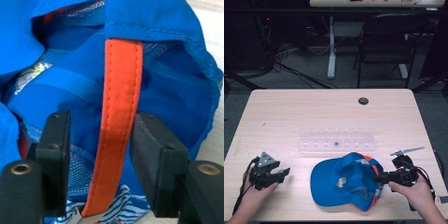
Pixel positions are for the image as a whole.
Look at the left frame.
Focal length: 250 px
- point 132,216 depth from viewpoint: 0.141 metres
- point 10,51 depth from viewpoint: 0.213 metres
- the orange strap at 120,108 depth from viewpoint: 0.088 metres
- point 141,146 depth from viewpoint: 0.086 metres
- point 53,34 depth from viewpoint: 0.194 metres
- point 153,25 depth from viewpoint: 0.088 metres
